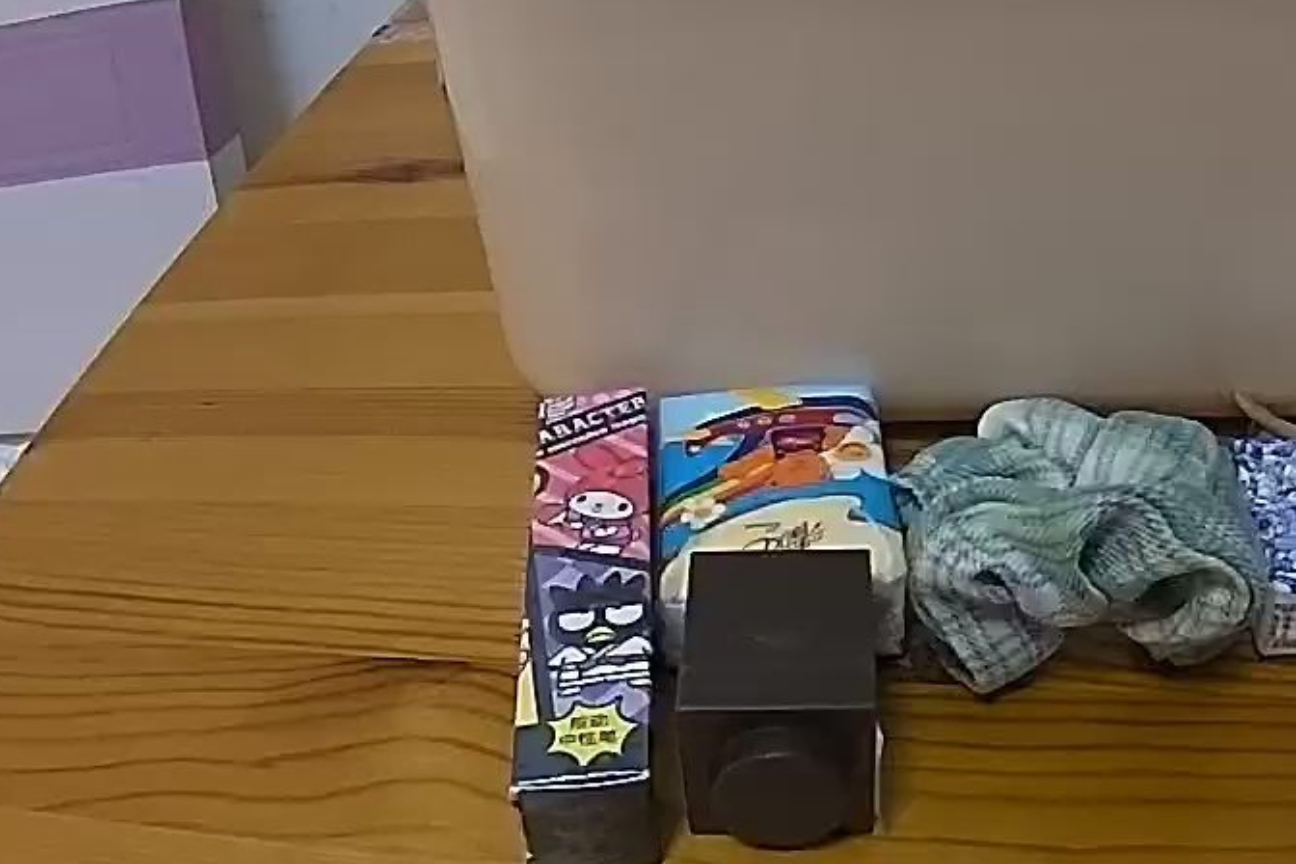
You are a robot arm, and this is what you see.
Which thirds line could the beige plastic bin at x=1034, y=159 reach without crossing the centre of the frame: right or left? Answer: Right.
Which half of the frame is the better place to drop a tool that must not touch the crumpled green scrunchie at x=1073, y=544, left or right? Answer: Left.
